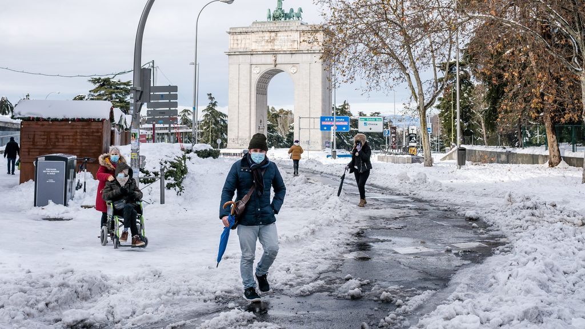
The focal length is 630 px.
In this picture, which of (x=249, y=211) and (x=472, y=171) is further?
(x=472, y=171)

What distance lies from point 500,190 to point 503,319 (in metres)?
14.2

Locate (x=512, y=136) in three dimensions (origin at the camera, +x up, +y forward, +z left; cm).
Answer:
(197, 4359, -1528)

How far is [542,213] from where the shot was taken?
40.8 feet

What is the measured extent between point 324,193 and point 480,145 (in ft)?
98.1

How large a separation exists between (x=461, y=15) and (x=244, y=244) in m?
16.2

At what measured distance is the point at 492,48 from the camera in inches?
907

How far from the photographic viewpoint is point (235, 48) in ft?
218

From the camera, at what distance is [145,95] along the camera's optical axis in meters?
14.2

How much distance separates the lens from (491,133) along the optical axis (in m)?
37.9

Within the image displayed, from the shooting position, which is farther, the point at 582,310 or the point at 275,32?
the point at 275,32

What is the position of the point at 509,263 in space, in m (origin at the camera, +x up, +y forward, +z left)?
(-1.17, 7.45, -2.58)

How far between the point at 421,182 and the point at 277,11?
49.1m

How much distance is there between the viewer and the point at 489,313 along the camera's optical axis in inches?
205

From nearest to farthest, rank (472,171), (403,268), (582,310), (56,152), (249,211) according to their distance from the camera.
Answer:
(582,310) < (249,211) < (403,268) < (56,152) < (472,171)

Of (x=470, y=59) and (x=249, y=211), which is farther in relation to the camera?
(x=470, y=59)

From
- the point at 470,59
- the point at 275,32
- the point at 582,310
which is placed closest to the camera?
the point at 582,310

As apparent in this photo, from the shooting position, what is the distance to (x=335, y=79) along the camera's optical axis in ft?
108

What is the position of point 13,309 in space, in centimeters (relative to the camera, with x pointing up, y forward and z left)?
(-130, 560, 249)

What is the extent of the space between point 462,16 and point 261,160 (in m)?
15.1

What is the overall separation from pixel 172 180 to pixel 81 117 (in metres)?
4.19

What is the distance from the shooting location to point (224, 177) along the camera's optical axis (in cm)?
2362

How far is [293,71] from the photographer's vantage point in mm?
66000
